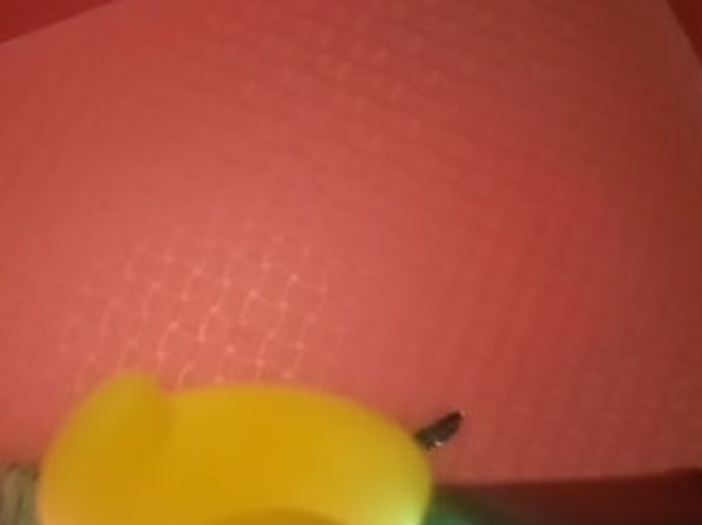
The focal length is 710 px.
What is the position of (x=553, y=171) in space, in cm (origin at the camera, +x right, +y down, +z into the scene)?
(5.7, -2.6, 21.5)

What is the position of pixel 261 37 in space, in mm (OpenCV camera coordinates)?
(-25, -65, 208)

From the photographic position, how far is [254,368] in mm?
185

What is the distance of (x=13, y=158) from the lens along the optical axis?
18.5 cm

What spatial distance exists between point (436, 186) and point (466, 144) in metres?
0.02

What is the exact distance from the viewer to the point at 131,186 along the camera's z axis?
190mm

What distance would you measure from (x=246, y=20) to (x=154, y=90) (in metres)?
0.03

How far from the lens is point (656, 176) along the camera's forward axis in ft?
0.73

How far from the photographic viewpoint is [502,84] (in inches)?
8.60

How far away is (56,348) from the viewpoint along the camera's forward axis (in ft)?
0.57

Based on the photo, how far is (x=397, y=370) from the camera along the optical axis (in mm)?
193

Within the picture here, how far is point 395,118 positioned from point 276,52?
3.9 centimetres

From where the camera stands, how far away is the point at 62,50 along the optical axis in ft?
0.64

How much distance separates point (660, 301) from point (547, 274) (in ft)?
0.11

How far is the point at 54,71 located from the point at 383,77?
9.3 centimetres

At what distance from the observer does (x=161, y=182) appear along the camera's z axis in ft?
0.63

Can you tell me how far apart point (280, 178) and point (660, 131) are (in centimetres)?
11.4

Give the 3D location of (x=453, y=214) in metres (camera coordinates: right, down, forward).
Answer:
(0.028, -0.013, 0.206)
